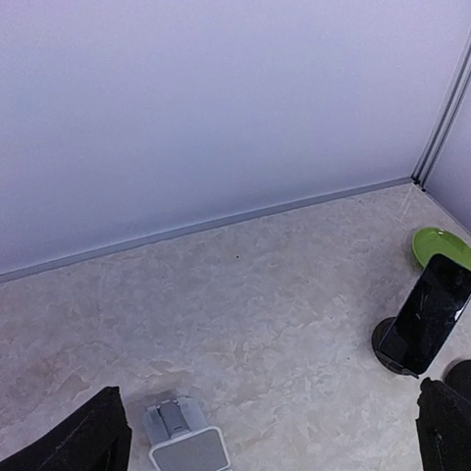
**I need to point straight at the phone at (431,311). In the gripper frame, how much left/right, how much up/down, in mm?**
You'd move 201 millimetres to the right and 167 millimetres down.

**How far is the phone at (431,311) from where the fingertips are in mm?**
358 millimetres away.

